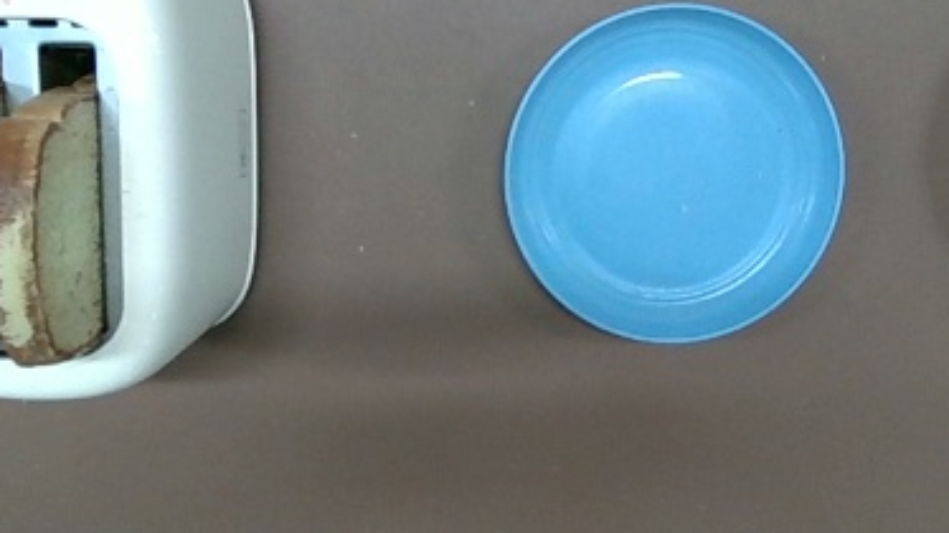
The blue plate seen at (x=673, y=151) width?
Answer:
19.9 cm
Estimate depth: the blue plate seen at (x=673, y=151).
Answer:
59.1 cm
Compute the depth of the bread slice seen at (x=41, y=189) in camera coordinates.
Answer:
36.9 cm
